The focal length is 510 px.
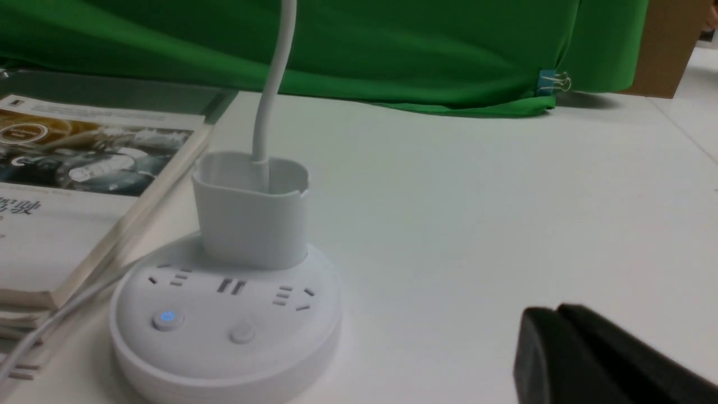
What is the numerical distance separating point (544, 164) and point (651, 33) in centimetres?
28.9

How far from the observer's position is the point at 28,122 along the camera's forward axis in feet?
1.430

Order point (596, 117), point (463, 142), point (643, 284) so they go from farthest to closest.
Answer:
point (596, 117) > point (463, 142) > point (643, 284)

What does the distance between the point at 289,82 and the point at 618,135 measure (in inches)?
15.90

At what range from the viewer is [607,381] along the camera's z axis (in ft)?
0.267

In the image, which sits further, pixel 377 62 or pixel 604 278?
pixel 377 62

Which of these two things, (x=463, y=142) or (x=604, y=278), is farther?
(x=463, y=142)

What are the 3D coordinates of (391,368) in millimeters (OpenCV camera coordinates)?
(13, 92, 298)

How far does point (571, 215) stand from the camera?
45.2cm

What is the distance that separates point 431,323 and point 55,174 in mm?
289

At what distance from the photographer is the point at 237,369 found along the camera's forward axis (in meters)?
0.257

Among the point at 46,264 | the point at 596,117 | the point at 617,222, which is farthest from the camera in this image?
the point at 596,117

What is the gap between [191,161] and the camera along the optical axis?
1.467ft

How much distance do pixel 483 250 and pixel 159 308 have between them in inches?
9.38

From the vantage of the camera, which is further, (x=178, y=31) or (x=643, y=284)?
(x=178, y=31)

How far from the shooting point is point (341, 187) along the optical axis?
18.31 inches

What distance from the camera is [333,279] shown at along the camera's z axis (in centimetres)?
31.8

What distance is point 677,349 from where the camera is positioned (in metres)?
0.328

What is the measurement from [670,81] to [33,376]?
77.2cm

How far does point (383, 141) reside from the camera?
1.808 feet

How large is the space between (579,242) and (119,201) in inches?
13.84

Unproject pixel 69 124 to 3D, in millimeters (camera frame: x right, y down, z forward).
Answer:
(-256, -74, 436)

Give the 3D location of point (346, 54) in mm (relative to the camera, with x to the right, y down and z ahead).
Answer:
(-28, -192, 623)
